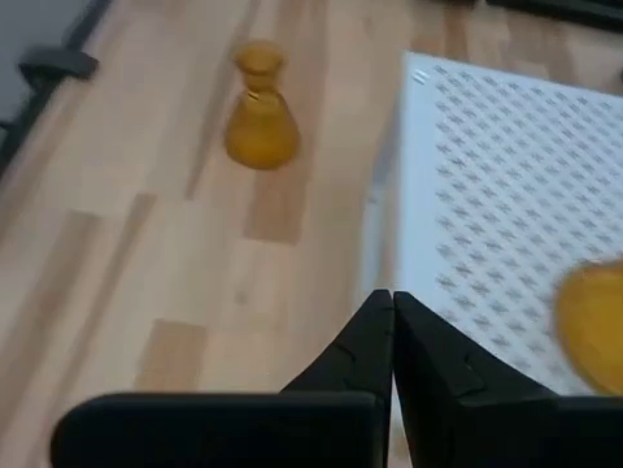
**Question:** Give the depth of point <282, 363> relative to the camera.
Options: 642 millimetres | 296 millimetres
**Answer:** 296 millimetres

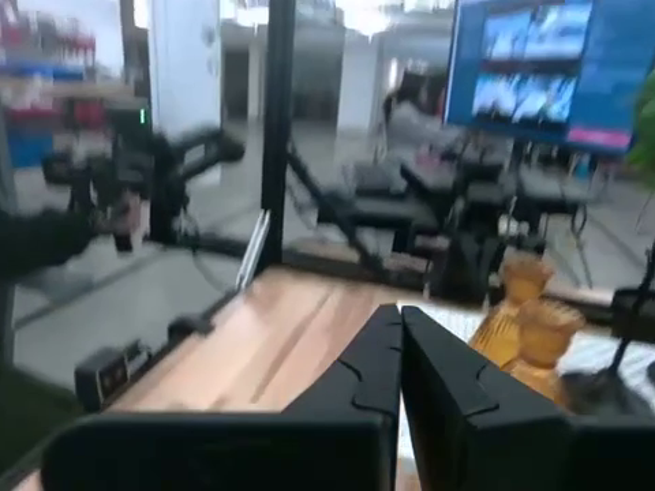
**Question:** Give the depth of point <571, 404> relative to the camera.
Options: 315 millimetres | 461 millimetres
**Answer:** 315 millimetres

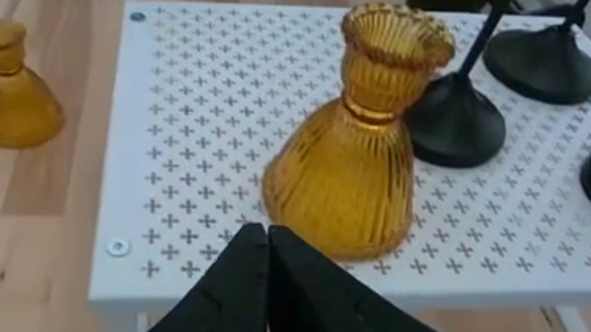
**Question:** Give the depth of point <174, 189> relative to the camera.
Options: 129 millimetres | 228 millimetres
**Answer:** 228 millimetres

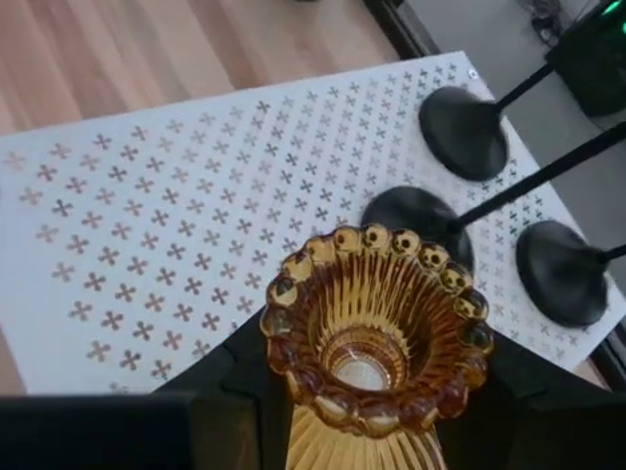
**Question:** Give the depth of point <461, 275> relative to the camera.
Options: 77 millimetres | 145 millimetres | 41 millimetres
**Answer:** 77 millimetres

